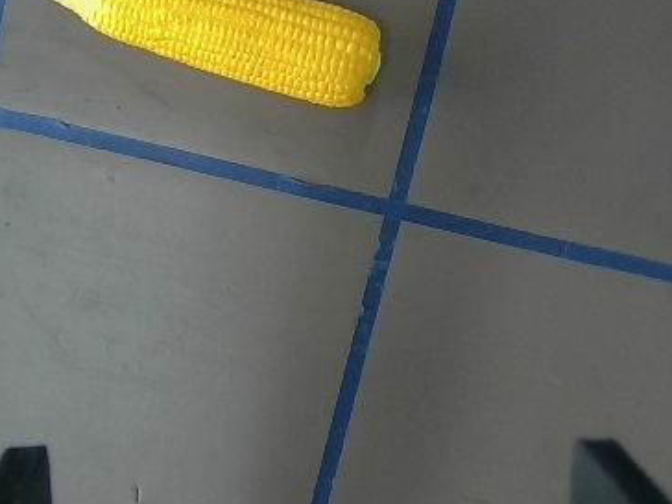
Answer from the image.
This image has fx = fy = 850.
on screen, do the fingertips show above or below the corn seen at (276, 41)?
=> In the photo, the fingertips are below the corn seen at (276, 41).
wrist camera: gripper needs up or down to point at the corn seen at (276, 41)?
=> Go up.
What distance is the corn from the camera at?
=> Close to 0.425 m.
